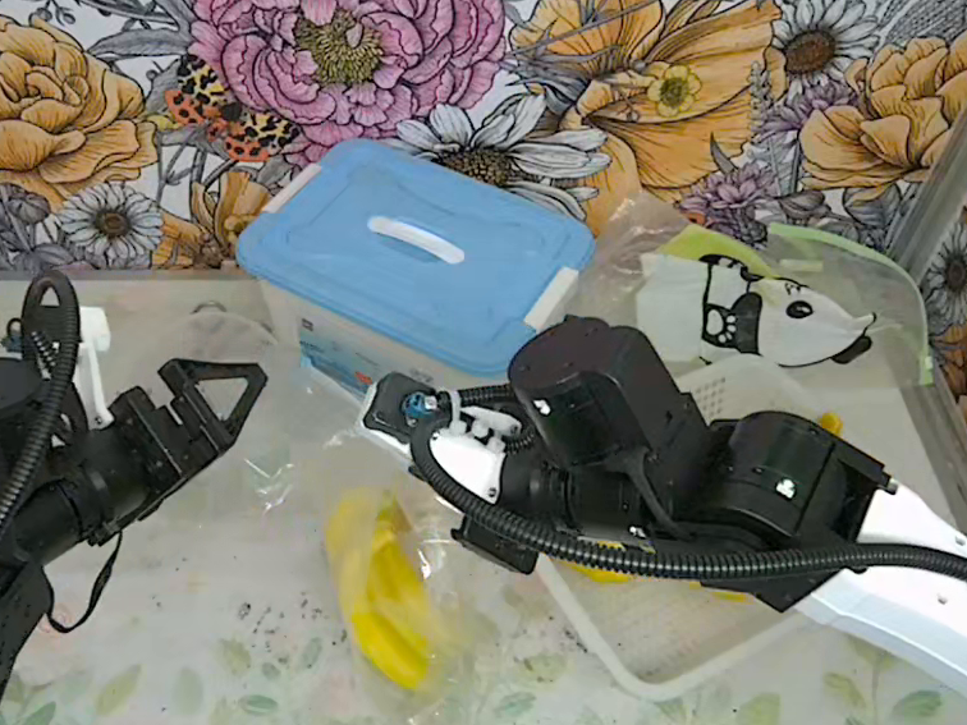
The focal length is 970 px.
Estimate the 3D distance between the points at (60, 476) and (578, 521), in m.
0.30
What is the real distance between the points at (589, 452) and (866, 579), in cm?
13.5
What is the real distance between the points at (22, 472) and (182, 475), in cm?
13.9
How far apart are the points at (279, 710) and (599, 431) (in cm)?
54.0
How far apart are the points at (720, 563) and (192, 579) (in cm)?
64.7
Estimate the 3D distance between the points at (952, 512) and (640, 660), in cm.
39.7
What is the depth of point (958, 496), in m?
1.05
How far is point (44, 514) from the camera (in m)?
0.55
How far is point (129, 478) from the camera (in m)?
0.59
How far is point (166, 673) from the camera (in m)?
0.91
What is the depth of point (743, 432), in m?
0.48
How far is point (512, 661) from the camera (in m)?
0.92
